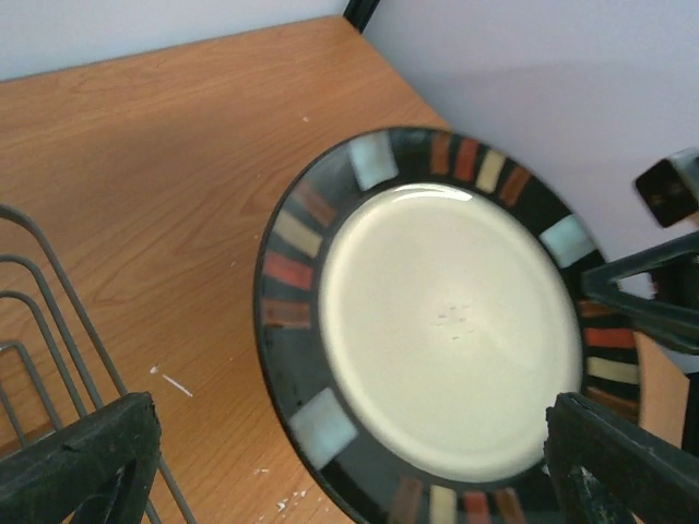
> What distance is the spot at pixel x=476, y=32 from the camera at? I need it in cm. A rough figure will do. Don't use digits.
Fifty-seven centimetres.
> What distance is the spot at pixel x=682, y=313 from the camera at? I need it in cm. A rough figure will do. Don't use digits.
Twenty-four centimetres.
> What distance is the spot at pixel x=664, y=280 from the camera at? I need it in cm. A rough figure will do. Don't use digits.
Twenty-seven centimetres.
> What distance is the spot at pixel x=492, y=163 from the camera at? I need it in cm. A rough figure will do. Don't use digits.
Twenty-six centimetres.
